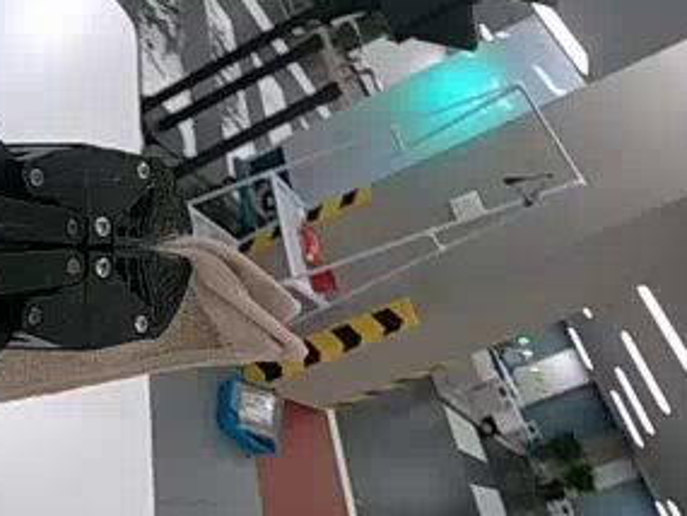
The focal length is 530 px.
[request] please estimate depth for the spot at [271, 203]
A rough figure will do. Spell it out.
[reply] Nine feet.
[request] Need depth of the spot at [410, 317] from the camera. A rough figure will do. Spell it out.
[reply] Seven feet.
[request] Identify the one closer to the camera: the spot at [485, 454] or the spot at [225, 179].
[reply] The spot at [225, 179].
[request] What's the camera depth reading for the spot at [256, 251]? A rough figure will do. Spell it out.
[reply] Eight feet.
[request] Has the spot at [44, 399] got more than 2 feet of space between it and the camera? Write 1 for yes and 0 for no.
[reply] 0
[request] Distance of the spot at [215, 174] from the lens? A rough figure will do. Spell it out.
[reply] Nine feet.
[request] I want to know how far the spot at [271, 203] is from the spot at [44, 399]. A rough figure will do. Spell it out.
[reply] Eight feet.
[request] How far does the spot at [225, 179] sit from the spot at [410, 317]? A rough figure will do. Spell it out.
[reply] Four feet.
